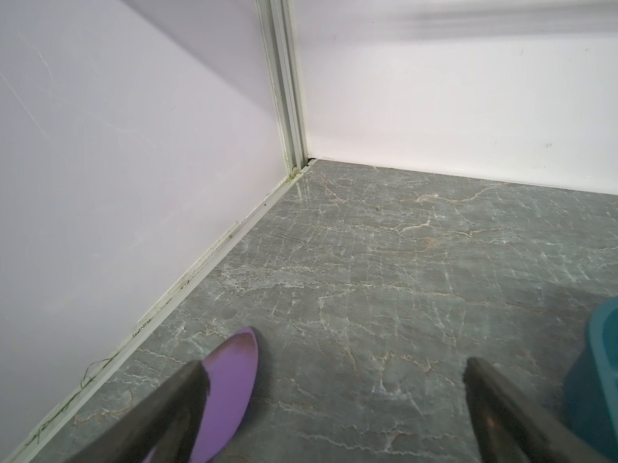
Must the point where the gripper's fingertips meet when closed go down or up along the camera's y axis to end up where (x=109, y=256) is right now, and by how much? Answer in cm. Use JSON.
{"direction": "up", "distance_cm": 2.7}

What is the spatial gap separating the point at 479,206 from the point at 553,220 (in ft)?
0.26

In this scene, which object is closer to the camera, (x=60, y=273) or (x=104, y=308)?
(x=60, y=273)

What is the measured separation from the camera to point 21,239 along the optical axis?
0.22m

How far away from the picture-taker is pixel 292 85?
45.0 centimetres

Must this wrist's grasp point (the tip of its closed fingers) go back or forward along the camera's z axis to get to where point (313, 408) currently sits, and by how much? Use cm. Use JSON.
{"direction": "forward", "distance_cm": 9.2}

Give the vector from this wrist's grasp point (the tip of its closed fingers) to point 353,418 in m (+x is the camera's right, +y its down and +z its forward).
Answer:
(0.024, 0.070, 0.083)

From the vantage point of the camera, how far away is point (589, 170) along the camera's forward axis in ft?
1.07

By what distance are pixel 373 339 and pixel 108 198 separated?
278 mm

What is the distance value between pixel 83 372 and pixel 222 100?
0.33 metres

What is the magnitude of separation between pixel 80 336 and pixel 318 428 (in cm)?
24.5

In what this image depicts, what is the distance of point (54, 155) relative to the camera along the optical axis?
0.23 metres

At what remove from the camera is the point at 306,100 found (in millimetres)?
467

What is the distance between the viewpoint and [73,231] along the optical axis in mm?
252

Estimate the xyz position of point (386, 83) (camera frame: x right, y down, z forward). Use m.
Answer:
(0.121, -0.214, 0.391)

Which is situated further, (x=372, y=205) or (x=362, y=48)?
(x=362, y=48)

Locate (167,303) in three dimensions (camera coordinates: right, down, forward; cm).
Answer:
(-17.3, 8.3, 34.0)

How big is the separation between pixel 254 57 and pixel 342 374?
0.41 meters

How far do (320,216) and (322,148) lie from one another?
20.0 centimetres

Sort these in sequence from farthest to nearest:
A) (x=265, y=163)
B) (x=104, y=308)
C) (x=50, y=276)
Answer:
(x=265, y=163) > (x=104, y=308) > (x=50, y=276)

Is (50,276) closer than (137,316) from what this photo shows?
Yes

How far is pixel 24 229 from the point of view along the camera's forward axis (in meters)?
0.22

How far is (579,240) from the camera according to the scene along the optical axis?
0.838 ft

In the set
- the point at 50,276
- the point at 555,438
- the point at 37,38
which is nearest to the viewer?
the point at 555,438

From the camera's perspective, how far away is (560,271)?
0.760 ft

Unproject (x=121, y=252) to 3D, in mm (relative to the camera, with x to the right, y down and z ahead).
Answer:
(-194, 20, 290)

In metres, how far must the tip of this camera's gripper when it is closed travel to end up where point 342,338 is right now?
0.13
